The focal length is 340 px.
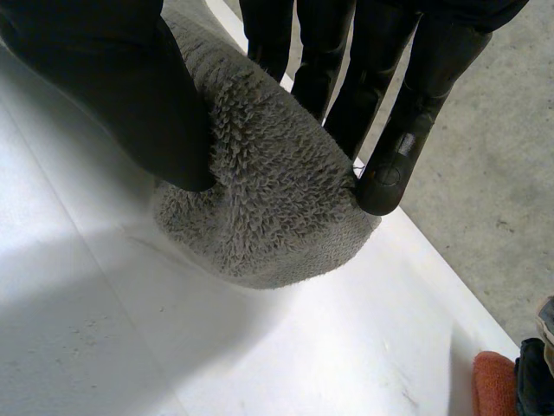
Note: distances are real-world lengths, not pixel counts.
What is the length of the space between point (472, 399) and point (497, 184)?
34.7 centimetres

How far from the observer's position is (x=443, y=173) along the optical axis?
0.572 meters

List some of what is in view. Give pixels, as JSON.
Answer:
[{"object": "towel", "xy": [269, 199]}]

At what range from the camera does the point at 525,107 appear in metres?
0.502

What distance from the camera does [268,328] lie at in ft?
0.679

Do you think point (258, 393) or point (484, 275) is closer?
point (258, 393)

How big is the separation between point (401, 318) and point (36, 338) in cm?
30.0

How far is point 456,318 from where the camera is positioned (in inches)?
17.11

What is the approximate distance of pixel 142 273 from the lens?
0.571 ft

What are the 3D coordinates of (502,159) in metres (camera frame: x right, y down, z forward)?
(0.356, -0.072, 0.526)

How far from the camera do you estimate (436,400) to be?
0.278 m

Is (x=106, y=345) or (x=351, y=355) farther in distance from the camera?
(x=351, y=355)

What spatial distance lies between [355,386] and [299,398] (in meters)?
0.056

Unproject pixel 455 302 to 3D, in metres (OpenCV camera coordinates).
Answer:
(0.257, 0.137, 0.478)

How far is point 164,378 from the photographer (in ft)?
0.486

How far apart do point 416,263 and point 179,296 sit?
1.250ft

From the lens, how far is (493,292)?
0.561 metres

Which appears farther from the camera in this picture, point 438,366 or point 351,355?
point 438,366
